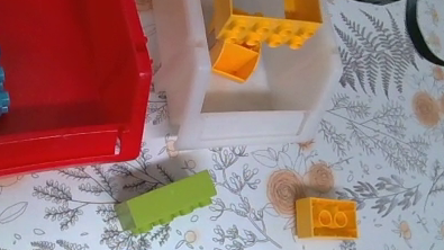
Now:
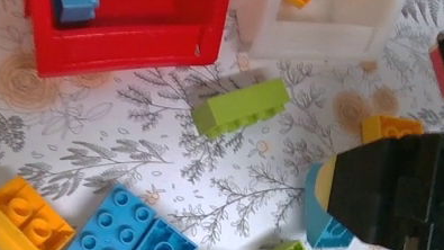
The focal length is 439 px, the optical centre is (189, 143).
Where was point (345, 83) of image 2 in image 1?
[280, 161]
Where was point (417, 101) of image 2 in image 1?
[354, 174]
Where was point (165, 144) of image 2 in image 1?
[85, 243]
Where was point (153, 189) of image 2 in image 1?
out of view
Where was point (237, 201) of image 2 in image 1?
out of view
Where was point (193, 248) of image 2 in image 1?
out of view
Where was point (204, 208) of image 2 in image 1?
out of view
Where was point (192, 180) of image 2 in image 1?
out of view
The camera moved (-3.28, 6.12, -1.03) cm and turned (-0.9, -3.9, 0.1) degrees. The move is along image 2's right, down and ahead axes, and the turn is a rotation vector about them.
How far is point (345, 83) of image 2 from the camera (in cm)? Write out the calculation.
In image 1: (280, 161)
Lens distortion: small
Without the rotation = (280, 161) rotated by (0.9, 3.9, -0.1) degrees = (312, 154)
Shift in y = 154 − 83 = 71 px
Pixels from centre = 154 − 143 = 11 px
Depth = (focal length × move down − pixels from centre × move ahead) / shift = (439 × 6.12 − 11 × (-1.03)) / 71 = (2686.68 − (-11.33)) / 71 = 2698.01 / 71 = 38.0 cm
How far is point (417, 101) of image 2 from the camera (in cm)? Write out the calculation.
In image 1: (354, 174)
Lens distortion: small
Without the rotation = (354, 174) rotated by (0.9, 3.9, -0.1) degrees = (389, 168)
Shift in y = 168 − 101 = 67 px
Pixels from centre = 168 − 143 = 25 px
Depth = (focal length × move down − pixels from centre × move ahead) / shift = (439 × 6.12 − 25 × (-1.03)) / 67 = (2686.68 − (-25.75)) / 67 = 2712.43 / 67 = 40.5 cm
